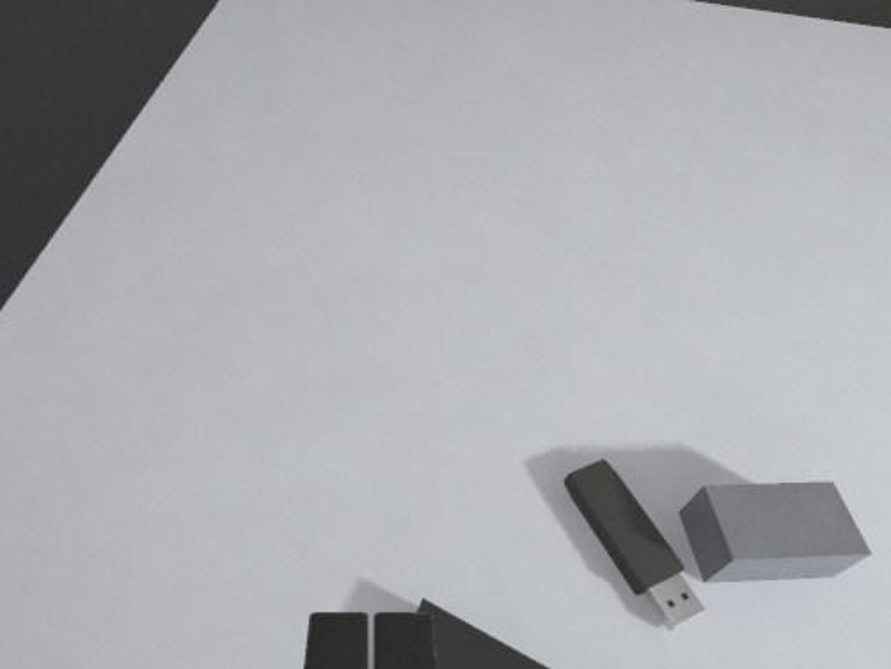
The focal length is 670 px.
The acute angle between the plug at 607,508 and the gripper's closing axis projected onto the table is 66°.
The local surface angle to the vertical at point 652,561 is 90°.
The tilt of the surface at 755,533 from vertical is 90°.
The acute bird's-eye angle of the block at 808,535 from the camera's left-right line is 7°.
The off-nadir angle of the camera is 39°.
